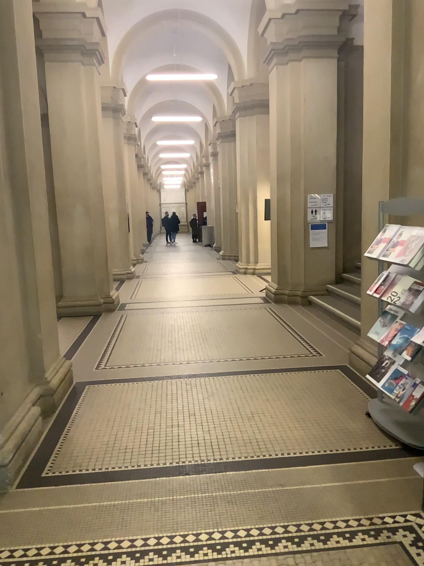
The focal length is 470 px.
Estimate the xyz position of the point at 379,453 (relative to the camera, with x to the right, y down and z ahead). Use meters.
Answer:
(1.07, 1.11, 2.95)

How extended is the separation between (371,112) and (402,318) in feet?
6.79

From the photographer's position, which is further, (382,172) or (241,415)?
(382,172)

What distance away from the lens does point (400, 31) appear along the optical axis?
3697mm

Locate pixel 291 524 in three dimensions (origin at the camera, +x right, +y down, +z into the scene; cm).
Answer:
(40, 123, 232)

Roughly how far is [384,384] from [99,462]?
200cm

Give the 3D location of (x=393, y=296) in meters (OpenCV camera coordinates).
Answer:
(1.24, 0.13, 3.19)

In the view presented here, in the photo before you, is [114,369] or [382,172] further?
[114,369]

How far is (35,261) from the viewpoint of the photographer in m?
3.68

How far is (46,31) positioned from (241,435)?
3770 mm

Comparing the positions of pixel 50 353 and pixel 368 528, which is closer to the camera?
pixel 368 528

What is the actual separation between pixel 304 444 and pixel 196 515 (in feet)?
3.27

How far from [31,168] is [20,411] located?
1.84 meters

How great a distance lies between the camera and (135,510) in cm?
246

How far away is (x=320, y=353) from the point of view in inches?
194

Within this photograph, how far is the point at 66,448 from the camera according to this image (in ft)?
10.3

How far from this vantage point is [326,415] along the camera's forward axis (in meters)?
3.53

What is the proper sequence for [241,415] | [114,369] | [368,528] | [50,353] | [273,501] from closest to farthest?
[368,528], [273,501], [241,415], [50,353], [114,369]

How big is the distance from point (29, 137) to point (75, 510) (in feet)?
8.82

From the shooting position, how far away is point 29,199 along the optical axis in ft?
12.0

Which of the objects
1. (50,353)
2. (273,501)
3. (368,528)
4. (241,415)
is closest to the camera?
(368,528)

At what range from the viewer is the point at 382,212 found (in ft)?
13.0

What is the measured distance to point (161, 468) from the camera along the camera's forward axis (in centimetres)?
286
